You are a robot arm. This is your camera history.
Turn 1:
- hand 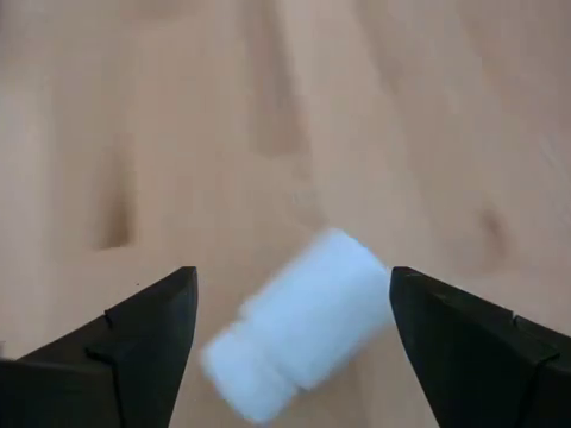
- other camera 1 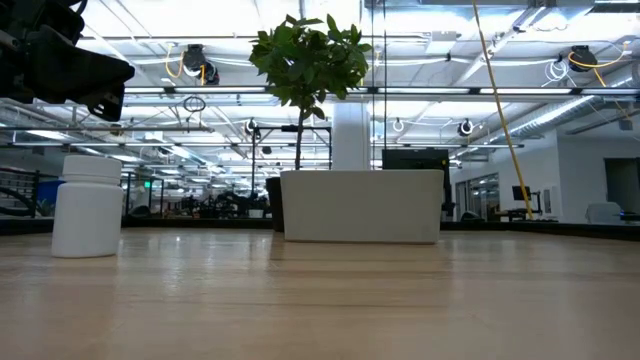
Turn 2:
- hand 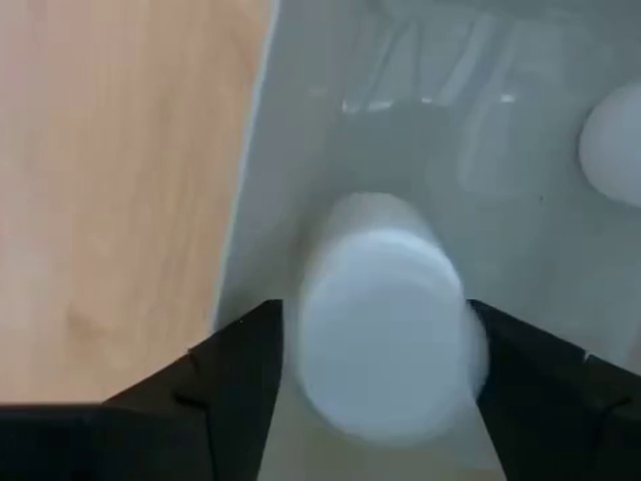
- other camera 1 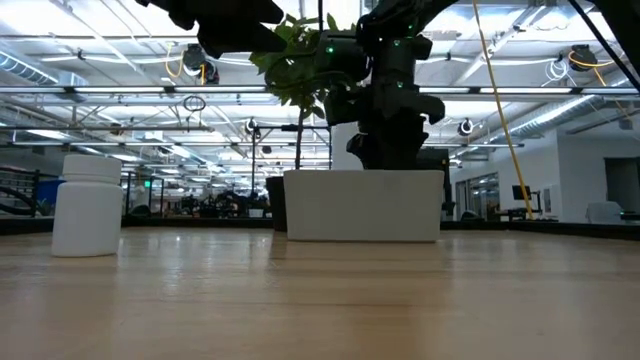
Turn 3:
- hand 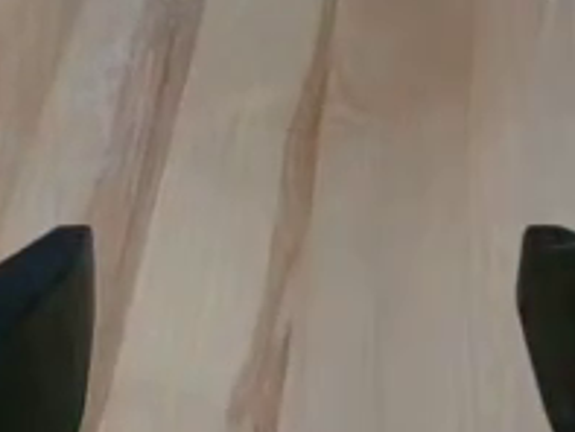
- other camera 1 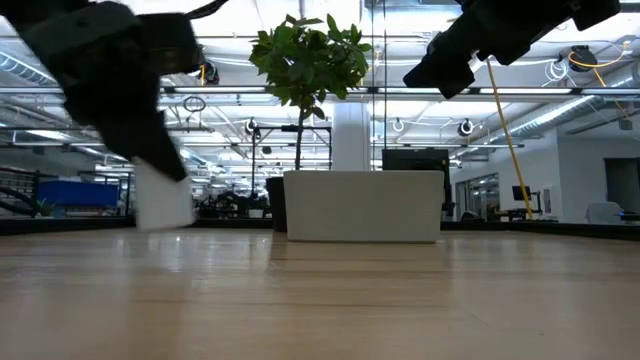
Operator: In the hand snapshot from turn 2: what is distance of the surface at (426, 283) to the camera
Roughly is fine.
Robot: 8 cm
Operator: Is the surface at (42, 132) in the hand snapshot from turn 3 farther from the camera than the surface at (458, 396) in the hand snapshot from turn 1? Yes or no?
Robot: Yes
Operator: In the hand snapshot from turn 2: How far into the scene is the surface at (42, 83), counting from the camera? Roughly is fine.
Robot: 16 cm
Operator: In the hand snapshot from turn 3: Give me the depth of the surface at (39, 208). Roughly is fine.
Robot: 29 cm
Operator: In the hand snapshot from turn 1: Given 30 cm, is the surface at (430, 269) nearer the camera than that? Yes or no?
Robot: Yes
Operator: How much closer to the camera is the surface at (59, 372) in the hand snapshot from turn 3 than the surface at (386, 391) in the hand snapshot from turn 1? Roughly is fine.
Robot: 7 cm
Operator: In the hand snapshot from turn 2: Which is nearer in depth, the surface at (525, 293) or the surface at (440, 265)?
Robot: The surface at (440, 265)
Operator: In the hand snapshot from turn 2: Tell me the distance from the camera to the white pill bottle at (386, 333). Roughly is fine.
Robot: 8 cm
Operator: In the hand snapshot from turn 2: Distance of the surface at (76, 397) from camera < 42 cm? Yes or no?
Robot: Yes
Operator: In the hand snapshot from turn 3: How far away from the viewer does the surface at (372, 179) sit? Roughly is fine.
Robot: 29 cm
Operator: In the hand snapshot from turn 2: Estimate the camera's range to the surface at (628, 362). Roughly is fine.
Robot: 16 cm
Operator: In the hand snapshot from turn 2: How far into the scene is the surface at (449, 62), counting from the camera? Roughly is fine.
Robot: 14 cm
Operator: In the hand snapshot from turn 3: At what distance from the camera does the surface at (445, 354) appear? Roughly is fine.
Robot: 26 cm
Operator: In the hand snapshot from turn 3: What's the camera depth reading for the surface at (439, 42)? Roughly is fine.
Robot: 32 cm
